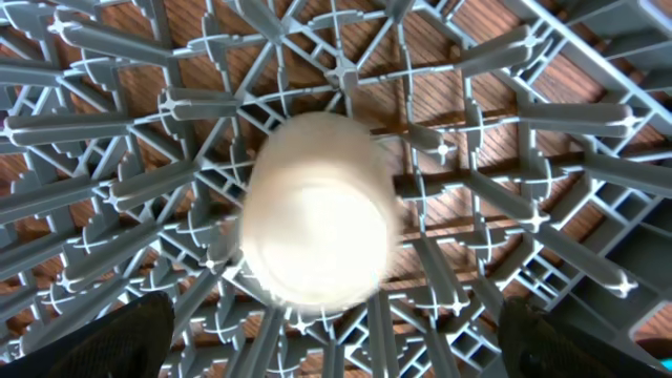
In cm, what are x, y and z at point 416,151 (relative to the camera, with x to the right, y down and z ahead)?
(5.1, -2.5, 22.1)

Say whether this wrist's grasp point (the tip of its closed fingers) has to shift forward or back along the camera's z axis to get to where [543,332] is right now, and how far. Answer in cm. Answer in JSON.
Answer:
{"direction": "back", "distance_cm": 1.9}

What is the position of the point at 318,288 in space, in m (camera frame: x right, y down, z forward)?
(-0.007, 0.035, 0.122)

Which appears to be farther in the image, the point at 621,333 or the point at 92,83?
the point at 92,83

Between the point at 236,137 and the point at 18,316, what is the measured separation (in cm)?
23.7

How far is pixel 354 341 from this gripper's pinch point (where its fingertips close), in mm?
175

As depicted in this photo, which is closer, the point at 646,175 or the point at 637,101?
the point at 646,175

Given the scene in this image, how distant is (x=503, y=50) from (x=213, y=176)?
0.599 feet

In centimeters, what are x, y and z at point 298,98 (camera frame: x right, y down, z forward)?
(-2.5, -5.9, 21.8)

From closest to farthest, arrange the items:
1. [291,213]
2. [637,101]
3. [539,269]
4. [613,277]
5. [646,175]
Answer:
[291,213] → [613,277] → [646,175] → [637,101] → [539,269]

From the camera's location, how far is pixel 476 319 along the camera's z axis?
24.8cm

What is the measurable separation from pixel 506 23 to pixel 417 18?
0.055 metres

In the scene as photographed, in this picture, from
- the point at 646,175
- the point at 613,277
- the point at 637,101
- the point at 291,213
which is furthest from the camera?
the point at 637,101

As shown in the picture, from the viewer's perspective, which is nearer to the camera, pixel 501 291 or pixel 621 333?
pixel 621 333

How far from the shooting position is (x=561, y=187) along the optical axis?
22.9 cm

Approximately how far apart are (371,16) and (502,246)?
0.585ft

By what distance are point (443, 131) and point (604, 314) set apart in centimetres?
14.8

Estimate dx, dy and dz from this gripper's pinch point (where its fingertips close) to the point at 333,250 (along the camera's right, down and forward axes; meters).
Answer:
(0.000, -0.013, 0.024)

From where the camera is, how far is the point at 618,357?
2.45 inches

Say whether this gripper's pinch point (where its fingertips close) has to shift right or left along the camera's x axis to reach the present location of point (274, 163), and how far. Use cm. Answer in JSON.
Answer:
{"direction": "left", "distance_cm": 2.1}

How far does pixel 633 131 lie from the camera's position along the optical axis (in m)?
0.208

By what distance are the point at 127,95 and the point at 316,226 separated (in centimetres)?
18.9

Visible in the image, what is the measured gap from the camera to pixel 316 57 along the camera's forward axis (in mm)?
210

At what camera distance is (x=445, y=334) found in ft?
0.811

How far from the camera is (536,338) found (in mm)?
79

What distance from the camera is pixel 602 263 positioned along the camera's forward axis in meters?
0.162

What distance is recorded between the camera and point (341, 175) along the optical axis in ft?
0.375
